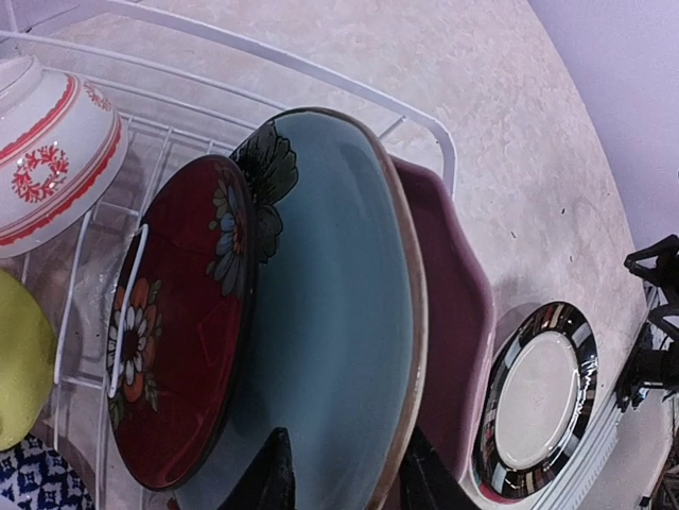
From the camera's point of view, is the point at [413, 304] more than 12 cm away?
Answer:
no
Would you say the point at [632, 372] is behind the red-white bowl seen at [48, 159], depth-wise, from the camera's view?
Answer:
yes
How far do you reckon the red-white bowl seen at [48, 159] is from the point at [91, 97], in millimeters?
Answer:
~42 mm
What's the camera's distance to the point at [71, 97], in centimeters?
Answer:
~12.8 cm
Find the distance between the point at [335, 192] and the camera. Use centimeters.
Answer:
~11.4 cm
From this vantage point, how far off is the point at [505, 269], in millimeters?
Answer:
~378 mm
